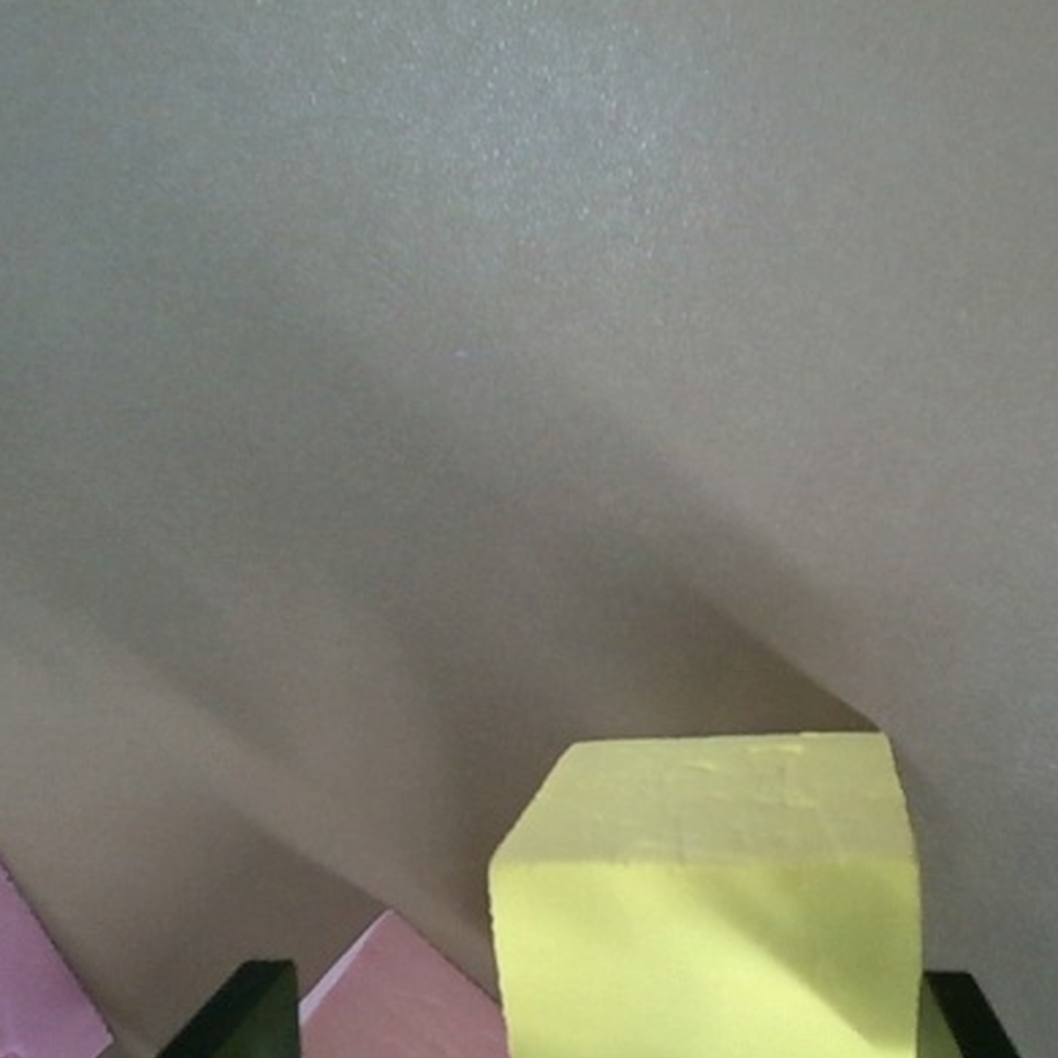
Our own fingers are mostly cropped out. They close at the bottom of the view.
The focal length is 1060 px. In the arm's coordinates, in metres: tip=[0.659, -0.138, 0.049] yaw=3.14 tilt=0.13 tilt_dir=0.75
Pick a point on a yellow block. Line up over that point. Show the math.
Yellow block: pixel (712, 975)
Spot straight below the gripper: (609, 1025)
Offset right in the image ≈ 0.017 m
Offset up in the image ≈ 0.012 m
Image right, in the arm's axes = (cos(yaw), sin(yaw)) = (cos(3.14), sin(3.14)) = (-1.000, 0.002)
Image up, in the arm's axes = (-sin(yaw), cos(yaw)) = (-0.002, -1.000)
Move = offset right × image right + offset up × image up = 0.017 × (-1.000, 0.002) + 0.012 × (-0.002, -1.000) = (-0.017, -0.012) m
New position = tip + move = (0.659, -0.138) + (-0.017, -0.012) = (0.642, -0.150) m
Distance to move = √((-0.017)² + (-0.012)²) = 0.021 m
Lined up before the move (within 0.02 m)? 0.021 ≥ 0.02, so no
